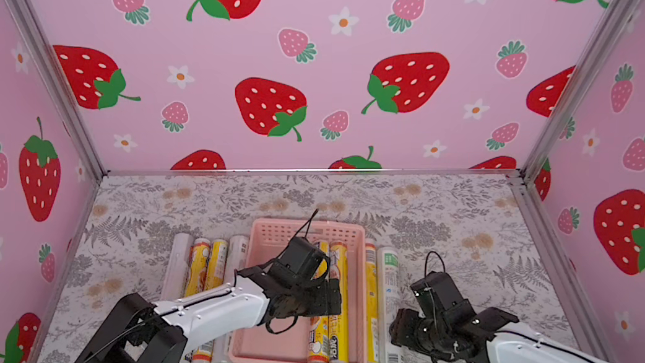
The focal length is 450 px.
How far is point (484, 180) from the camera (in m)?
1.231
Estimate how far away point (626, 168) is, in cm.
90.8
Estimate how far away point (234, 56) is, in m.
1.018
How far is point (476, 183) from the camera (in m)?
1.222
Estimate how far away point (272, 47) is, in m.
0.998
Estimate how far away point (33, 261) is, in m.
0.982
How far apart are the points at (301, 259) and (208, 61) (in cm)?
56.3
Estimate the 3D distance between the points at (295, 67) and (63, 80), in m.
0.532
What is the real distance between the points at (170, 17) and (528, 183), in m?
1.025
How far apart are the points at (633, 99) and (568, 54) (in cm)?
17.8
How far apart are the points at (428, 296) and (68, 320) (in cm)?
74.1
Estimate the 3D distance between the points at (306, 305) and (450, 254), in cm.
45.3
